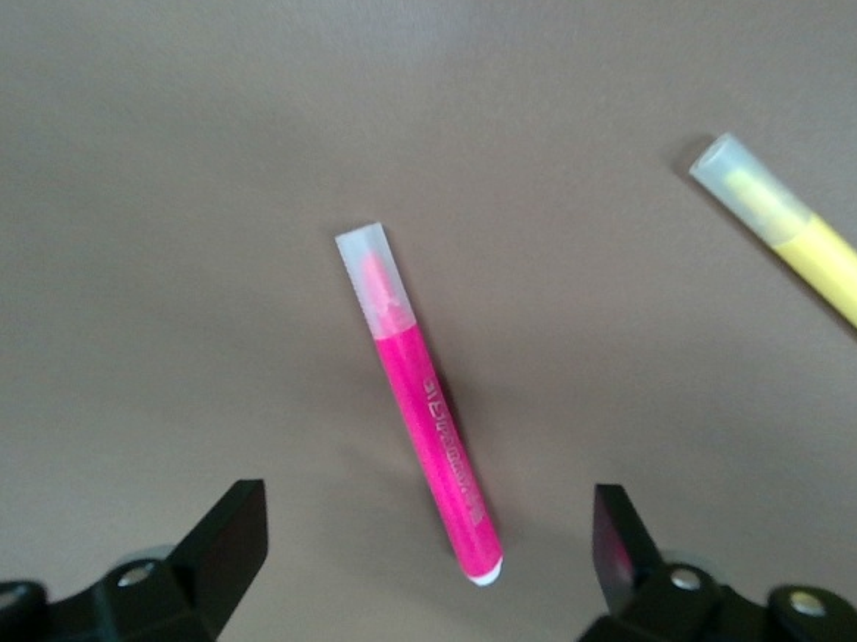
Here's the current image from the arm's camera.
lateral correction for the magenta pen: 0.006 m to the left
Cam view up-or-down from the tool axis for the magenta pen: Up
